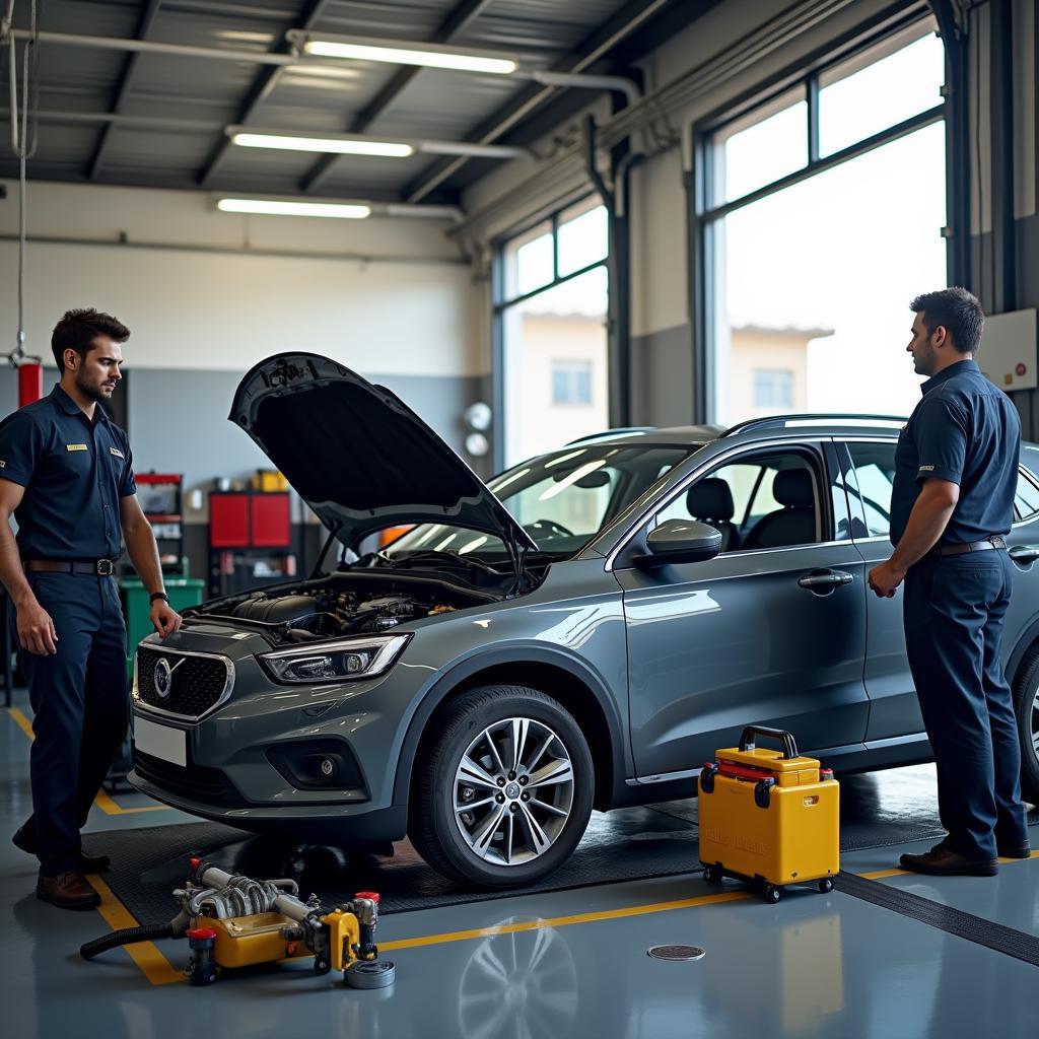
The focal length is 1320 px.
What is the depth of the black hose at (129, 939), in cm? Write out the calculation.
Endpoints: (79, 951), (174, 927)
Actual size: about 26.1 cm
Size in the image = sqrt((174 - 79)^2 + (951 - 927)^2) = 98 px
Distance = focal length * actual size / size in the image = 1320 * 26.1 / 98 = 351.6 cm
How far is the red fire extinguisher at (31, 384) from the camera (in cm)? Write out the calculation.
Endpoints: (28, 361), (29, 404)
Actual size: about 32.8 cm
Size in the image = sqrt((29 - 28)^2 + (404 - 361)^2) = 43 px
Distance = focal length * actual size / size in the image = 1320 * 32.8 / 43 = 1006.9 cm
